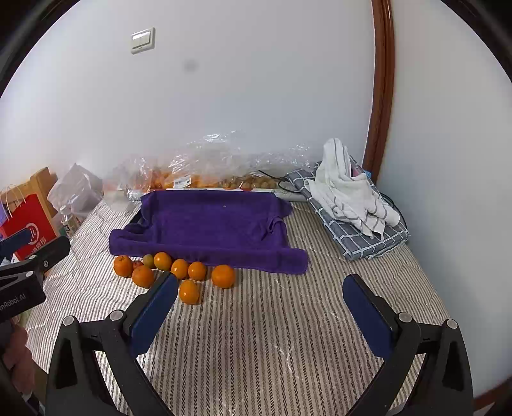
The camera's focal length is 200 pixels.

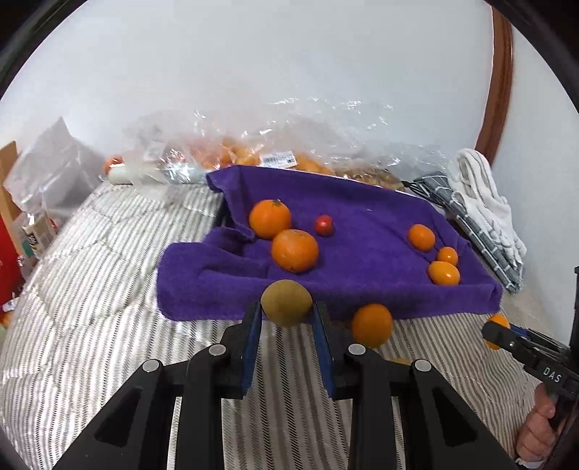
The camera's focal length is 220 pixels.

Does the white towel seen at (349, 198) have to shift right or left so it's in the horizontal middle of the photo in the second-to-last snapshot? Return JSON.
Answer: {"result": "left"}
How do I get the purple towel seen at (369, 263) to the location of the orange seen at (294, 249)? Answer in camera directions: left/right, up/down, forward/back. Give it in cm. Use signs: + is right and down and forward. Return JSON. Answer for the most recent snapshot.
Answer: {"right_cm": -8.1, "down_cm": -1.5, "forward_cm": -4.4}
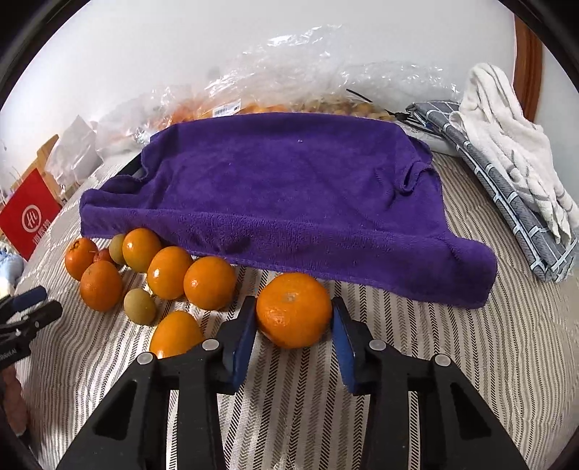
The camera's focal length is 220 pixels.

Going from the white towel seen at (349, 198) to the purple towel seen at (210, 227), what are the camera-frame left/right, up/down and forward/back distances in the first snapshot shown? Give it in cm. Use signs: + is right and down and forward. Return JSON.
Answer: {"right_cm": -30.5, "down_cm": 6.3, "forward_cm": 2.2}
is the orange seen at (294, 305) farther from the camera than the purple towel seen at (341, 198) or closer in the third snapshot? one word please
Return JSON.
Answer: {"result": "closer"}
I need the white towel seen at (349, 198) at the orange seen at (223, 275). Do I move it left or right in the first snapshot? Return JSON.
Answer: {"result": "left"}
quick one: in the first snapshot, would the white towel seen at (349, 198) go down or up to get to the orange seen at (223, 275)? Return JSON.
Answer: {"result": "down"}
